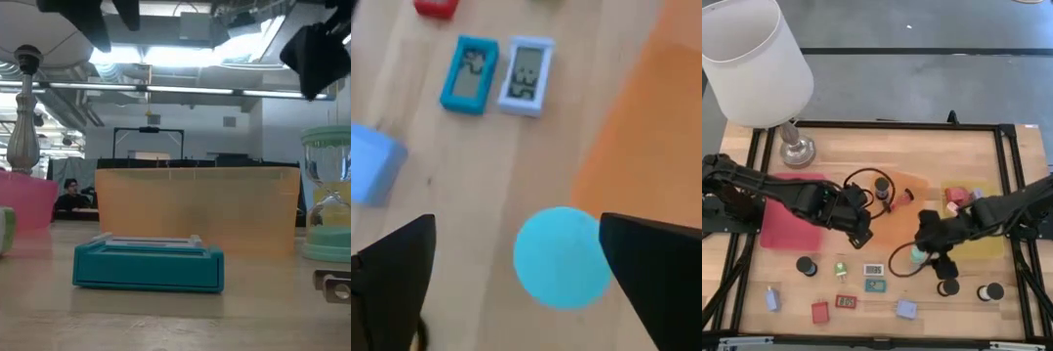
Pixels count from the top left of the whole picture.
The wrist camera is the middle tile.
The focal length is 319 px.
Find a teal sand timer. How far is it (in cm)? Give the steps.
Location: (561, 256)
Edge pixels: (547, 209), (572, 309)
Size in pixels = sqrt((572 - 547)^2 + (309 - 209)^2) = 103 px
True size: about 4.4 cm
Depth = focal length * true size / size in pixels = 319 * 4.4 / 103 = 13.6 cm
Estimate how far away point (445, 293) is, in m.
0.236
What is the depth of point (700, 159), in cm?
23.3
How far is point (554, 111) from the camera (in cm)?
25.8
